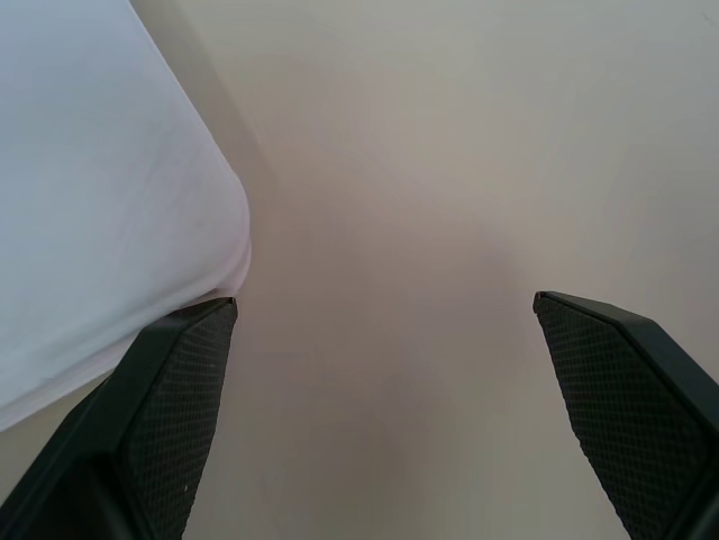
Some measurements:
Q: Determine whether the spot at (138, 208) is positioned at a distance of less than 0.048m from the camera.
A: Yes B: No
A: B
Q: Give me the depth of the spot at (584, 374).
A: 0.047m B: 0.081m
A: B
Q: From where this photo was taken, how far away is the spot at (584, 449)?
A: 0.081m B: 0.053m
A: A
Q: Need depth of the spot at (153, 369) from the camera.
A: 0.186m B: 0.108m C: 0.063m
A: C
Q: What's the depth to the spot at (230, 69)?
A: 0.124m B: 0.068m C: 0.037m
A: A
Q: Give an estimate of the distance between the spot at (230, 69) and the spot at (633, 440).
A: 0.126m B: 0.276m C: 0.602m
A: A
Q: The spot at (194, 471) from the spot at (153, 369), distance? (Unit: metres)
A: 0.023m
Q: What's the length of the vector from the spot at (138, 208) to the spot at (584, 449)?
A: 0.097m B: 0.142m
A: A
